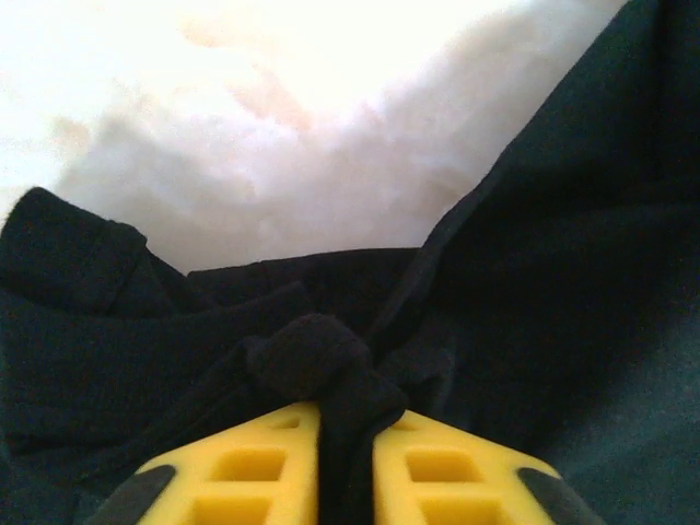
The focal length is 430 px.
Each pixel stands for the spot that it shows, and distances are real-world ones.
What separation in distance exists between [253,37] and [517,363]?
137 millimetres

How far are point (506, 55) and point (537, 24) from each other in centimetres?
1.5

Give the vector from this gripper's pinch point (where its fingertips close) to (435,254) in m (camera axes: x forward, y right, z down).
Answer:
(0.043, 0.029, -0.038)

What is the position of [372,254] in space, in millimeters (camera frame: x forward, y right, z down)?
(143, 10, -4)

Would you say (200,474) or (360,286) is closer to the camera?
(200,474)

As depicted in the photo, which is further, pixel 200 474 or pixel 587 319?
pixel 587 319

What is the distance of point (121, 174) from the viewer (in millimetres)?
138

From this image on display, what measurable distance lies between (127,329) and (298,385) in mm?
74

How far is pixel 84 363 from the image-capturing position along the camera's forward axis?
0.426 feet

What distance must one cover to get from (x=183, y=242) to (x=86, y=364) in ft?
0.155

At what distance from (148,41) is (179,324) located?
0.089 m

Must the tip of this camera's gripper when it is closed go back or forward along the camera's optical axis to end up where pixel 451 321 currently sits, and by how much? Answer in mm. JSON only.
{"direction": "forward", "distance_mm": 48}

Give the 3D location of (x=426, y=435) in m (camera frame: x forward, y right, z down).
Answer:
(0.074, 0.014, 0.029)

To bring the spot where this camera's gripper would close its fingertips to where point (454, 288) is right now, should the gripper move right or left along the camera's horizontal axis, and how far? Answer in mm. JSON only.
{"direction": "right", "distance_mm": 36}

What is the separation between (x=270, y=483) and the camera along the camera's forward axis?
0.199 feet

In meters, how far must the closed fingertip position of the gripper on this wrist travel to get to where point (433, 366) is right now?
0.045

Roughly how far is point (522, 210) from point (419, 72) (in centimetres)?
5.7

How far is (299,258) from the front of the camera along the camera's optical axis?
0.466ft

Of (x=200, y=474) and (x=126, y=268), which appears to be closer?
(x=200, y=474)

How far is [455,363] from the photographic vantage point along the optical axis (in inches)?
5.47

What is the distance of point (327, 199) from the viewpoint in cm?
14.5

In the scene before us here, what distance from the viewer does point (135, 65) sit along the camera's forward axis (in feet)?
0.439

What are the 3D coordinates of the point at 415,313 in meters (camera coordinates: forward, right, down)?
(0.139, 0.023, 0.015)

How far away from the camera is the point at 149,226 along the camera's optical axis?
0.140 m

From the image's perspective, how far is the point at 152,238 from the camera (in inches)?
5.56
